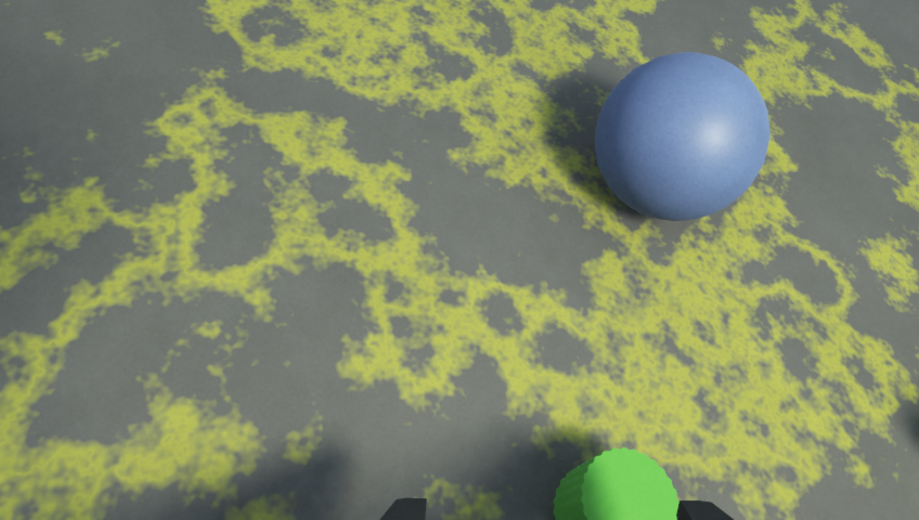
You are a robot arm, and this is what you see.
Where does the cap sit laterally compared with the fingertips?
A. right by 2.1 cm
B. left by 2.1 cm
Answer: A.
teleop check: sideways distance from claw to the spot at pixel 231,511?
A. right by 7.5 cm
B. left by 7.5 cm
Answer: B.
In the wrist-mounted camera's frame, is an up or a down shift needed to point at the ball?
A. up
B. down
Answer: A.
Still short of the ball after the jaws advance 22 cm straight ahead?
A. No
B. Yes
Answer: A.
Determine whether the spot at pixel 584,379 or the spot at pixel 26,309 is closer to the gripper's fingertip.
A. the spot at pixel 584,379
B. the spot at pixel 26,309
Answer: A.
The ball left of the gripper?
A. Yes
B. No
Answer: B.
